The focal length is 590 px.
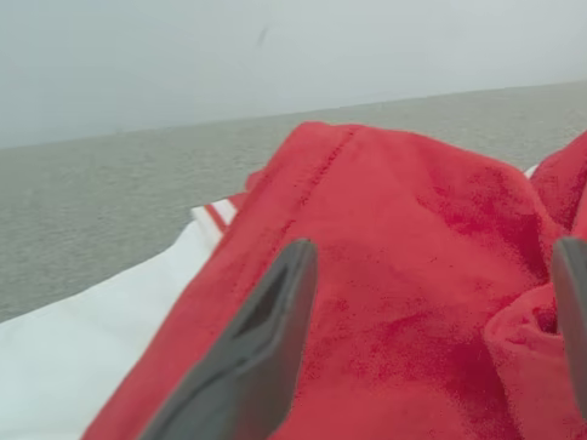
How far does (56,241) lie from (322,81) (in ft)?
1.17

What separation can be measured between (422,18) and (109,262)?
422 mm

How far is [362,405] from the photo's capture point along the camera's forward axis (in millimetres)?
174

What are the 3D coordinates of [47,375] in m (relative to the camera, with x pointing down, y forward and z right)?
(0.048, 0.197, -0.073)

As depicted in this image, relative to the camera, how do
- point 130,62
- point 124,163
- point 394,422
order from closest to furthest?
point 394,422, point 124,163, point 130,62

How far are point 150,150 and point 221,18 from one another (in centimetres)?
21.8

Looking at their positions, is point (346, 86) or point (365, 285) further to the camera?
point (346, 86)

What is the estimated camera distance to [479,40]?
588 millimetres

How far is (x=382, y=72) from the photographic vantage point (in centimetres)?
57.9

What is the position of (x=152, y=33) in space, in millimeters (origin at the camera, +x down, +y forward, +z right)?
(-150, 511, -110)

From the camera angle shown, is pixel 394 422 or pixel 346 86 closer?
pixel 394 422

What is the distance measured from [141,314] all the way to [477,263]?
0.387ft

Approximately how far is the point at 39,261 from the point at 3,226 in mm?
38

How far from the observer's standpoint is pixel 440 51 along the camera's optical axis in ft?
1.91

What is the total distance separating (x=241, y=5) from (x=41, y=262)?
13.08 inches

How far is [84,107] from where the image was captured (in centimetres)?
52.5

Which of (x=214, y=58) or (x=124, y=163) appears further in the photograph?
(x=214, y=58)

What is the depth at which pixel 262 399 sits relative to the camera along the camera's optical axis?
84 mm

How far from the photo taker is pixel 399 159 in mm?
215

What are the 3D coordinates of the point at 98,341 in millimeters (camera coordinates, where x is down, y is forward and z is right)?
(40, 210, -62)

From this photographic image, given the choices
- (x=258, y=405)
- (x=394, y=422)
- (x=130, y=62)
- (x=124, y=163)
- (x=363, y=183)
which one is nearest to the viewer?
(x=258, y=405)

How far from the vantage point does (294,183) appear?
20.5 centimetres

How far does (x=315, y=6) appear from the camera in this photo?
53.3cm
